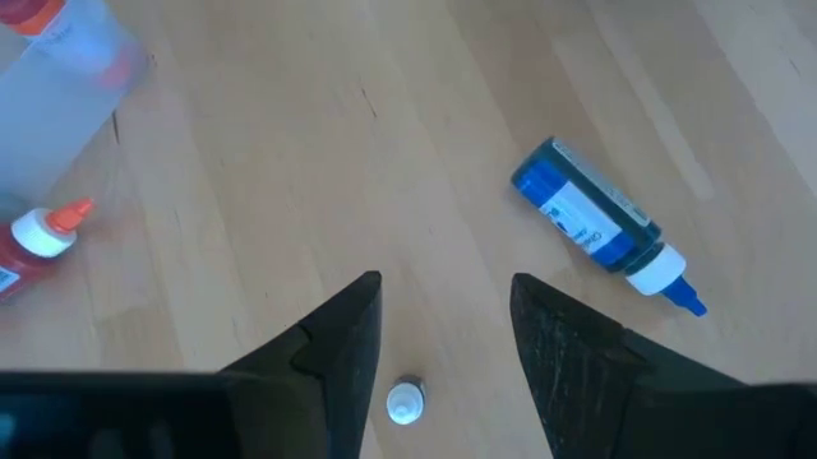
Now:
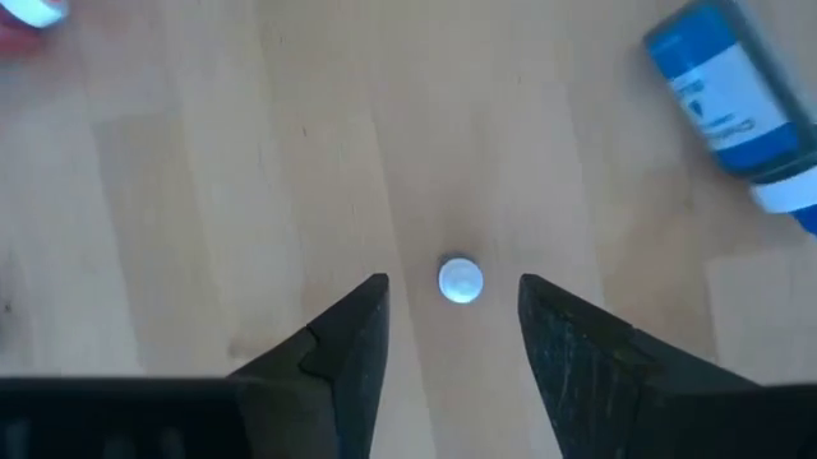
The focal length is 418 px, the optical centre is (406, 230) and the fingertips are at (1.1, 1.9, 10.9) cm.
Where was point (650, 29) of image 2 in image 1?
[513, 175]
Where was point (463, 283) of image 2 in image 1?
[404, 407]
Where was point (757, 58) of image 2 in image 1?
[586, 190]
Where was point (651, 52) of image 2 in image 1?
[519, 190]
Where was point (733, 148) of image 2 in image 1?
[597, 252]
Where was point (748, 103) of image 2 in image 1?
[591, 221]
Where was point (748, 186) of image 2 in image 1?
[623, 277]
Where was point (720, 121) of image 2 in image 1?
[579, 235]
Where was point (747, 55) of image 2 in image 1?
[578, 189]
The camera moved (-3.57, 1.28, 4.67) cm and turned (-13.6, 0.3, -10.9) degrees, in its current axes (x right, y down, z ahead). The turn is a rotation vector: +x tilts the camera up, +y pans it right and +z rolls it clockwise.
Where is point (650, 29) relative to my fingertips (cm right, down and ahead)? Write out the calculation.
Same point in image 1: (513, 175)
Lens distortion: small
Without the rotation = (513, 175) rotated by (13.6, -0.3, 10.9) degrees = (535, 93)
Parallax in x = 535 - 650 = -115 px
Pixels from centre = 535 - 406 = 129 px
Depth = (focal length * move right - pixels from centre * move ahead) / parallax = (418 * (-3.57) - 129 * 4.67) / (-115) = (-1492.26 - 602.43) / (-115) = -2094.69 / (-115) = 18.2 cm
Right of the camera: about 10.8 cm
Down from the camera: about -8.9 cm
Offset = (right, down, depth) - fingertips = (10.8, -8.9, 18.2) - (1.1, 1.9, 10.9) = (9.7, -10.8, 7.3) cm
Between the fingers? no
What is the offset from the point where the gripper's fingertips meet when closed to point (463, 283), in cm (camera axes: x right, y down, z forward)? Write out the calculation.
Same point in image 1: (404, 407)
Lens distortion: small
Without the rotation = (404, 407) rotated by (13.6, -0.3, 10.9) degrees = (380, 296)
Parallax in x = 380 - 463 = -83 px
Pixels from centre = 380 - 406 = -26 px
Depth = (focal length * move right - pixels from centre * move ahead) / parallax = (418 * (-3.57) - (-26) * 4.67) / (-83) = (-1492.26 - (-121.42)) / (-83) = -1370.84 / (-83) = 16.5 cm
Right of the camera = (x - centre x) * depth / focal length = (463 - 406) * 16.5 / 418 = 2.2 cm
Down from the camera = (y - centre y) * depth / focal length = (283 - 230) * 16.5 / 418 = 2.1 cm
Offset = (right, down, depth) - fingertips = (2.2, 2.1, 16.5) - (1.1, 1.9, 10.9) = (1.1, 0.2, 5.6) cm
Between the fingers? no
